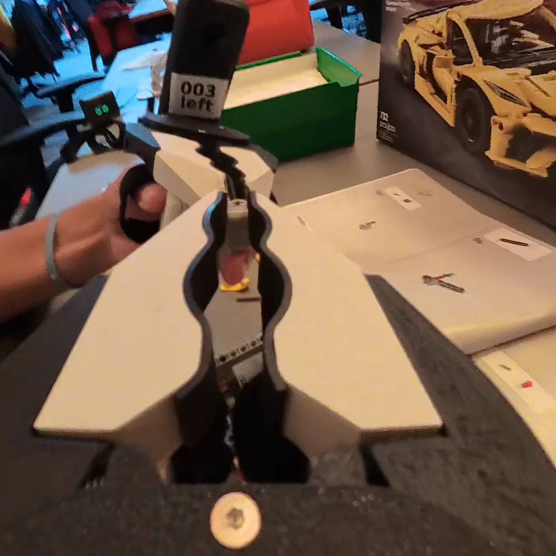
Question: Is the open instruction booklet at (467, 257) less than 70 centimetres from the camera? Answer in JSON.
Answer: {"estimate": true}

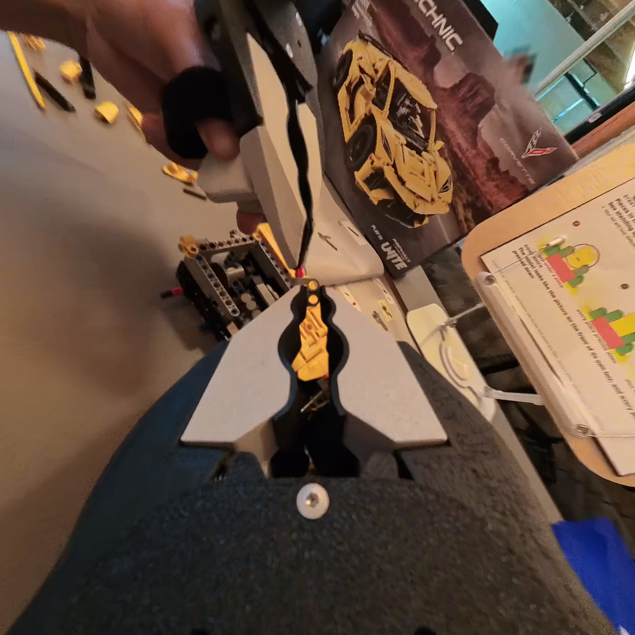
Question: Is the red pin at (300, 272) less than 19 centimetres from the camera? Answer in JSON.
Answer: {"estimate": true}

